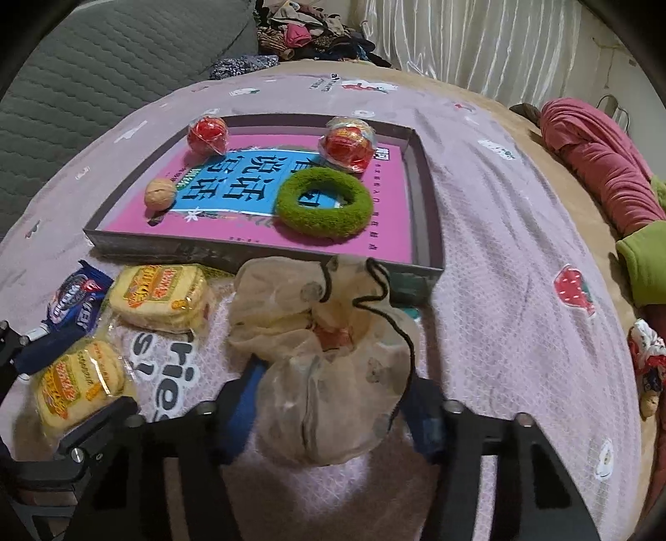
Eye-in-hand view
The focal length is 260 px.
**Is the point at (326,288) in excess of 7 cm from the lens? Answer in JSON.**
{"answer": true}

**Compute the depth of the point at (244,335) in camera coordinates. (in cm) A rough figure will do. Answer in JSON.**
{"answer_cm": 10}

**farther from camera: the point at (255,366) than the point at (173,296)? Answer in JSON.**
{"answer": false}

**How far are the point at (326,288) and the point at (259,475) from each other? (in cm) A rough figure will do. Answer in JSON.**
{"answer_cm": 9}

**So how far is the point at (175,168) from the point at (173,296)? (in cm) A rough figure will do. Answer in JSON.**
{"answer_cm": 21}

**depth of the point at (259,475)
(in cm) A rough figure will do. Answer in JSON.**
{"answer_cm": 9}

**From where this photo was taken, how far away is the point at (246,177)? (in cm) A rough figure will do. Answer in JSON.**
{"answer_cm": 22}

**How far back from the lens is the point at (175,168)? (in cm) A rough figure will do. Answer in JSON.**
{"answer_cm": 24}

